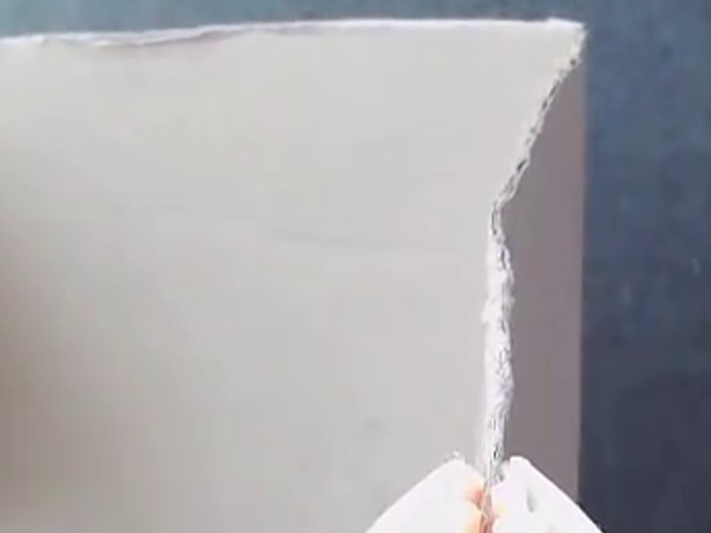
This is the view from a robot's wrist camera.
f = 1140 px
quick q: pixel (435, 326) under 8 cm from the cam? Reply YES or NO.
NO
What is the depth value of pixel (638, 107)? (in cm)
31.7
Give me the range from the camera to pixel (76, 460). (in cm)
23.0
